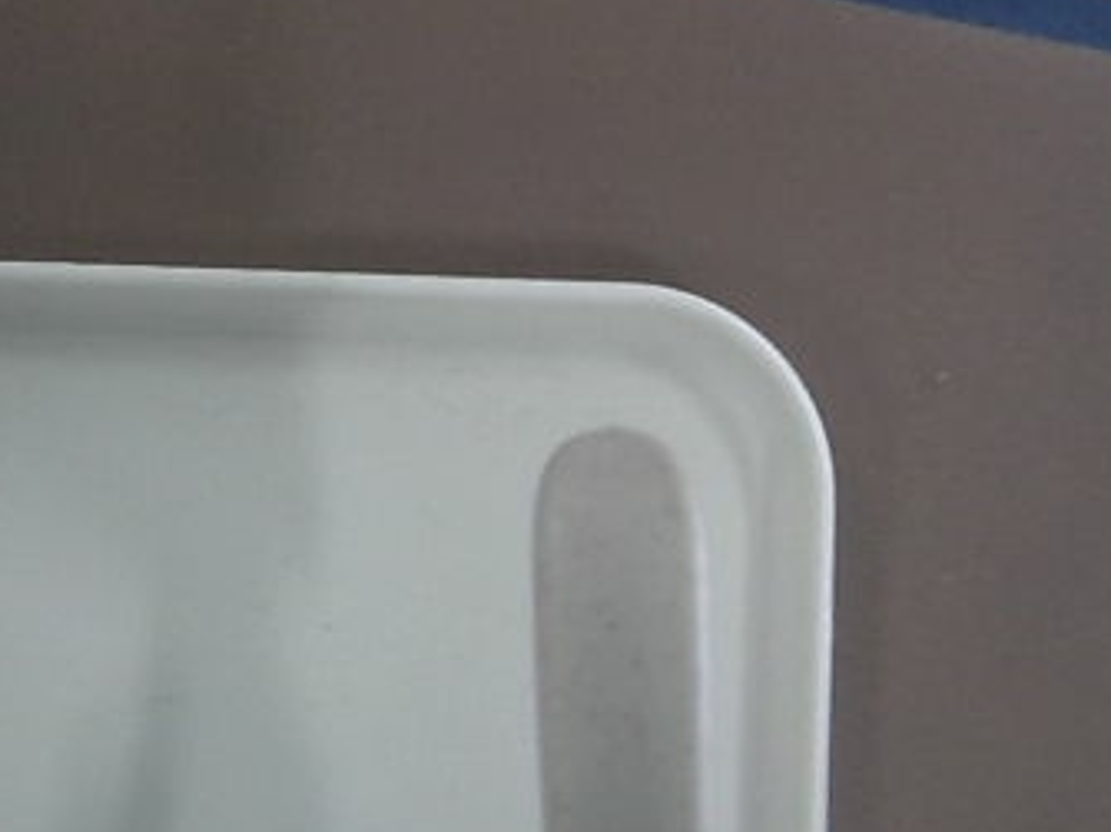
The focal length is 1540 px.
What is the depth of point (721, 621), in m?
0.25
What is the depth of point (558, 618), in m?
0.15
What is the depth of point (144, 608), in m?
0.24
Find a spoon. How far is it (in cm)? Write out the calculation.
Location: (621, 667)
Edge pixels: (540, 734), (699, 729)
Apparent span = sqrt((699 - 540)^2 + (734 - 729)^2) = 159 px
Real span: about 1.6 cm
Depth = focal length * real span / apparent span = 1540 * 1.6 / 159 = 15.5 cm
